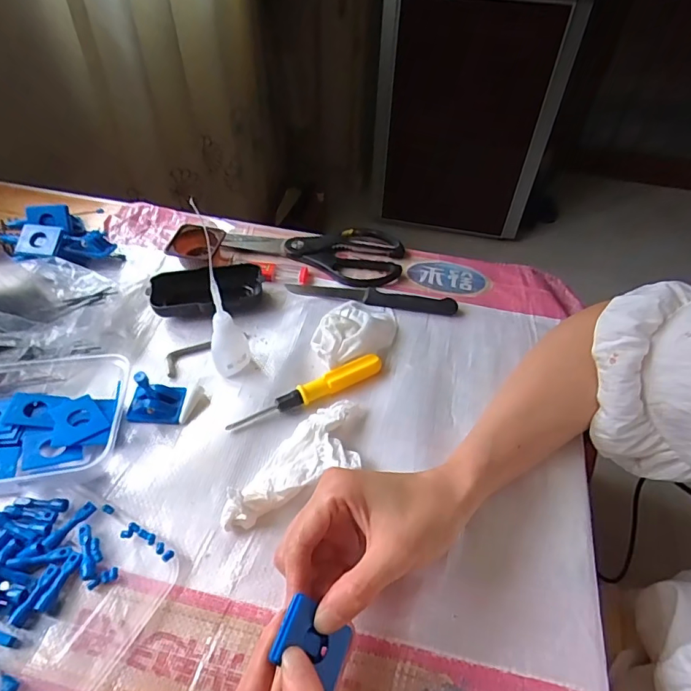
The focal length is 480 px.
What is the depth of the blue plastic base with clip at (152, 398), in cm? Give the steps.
Edge pixels: (132, 397), (182, 407)
Real size parallel to the image plane ≈ 4.1 cm
Size in the image = sqrt((182 - 132)^2 + (407 - 397)^2) = 51 px
Depth = focal length * real size / size in the image = 480 * 4.1 / 51 = 38.6 cm
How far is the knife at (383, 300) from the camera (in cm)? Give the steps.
Edge pixels: (285, 286), (459, 308)
Real size parallel to the image plane ≈ 18.1 cm
Size in the image = sqrt((459 - 285)^2 + (308 - 286)^2) = 175 px
Depth = focal length * real size / size in the image = 480 * 18.1 / 175 = 49.6 cm
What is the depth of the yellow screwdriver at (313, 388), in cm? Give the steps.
Edge pixels: (232, 431), (381, 359)
Real size parallel to the image plane ≈ 14.3 cm
Size in the image = sqrt((381 - 232)^2 + (431 - 359)^2) = 165 px
Depth = focal length * real size / size in the image = 480 * 14.3 / 165 = 41.6 cm
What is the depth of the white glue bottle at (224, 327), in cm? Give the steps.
Edge pixels: (190, 196), (235, 376)
Real size parallel to the image plane ≈ 14.9 cm
Size in the image = sqrt((235 - 190)^2 + (376 - 196)^2) = 186 px
Depth = focal length * real size / size in the image = 480 * 14.9 / 186 = 38.5 cm
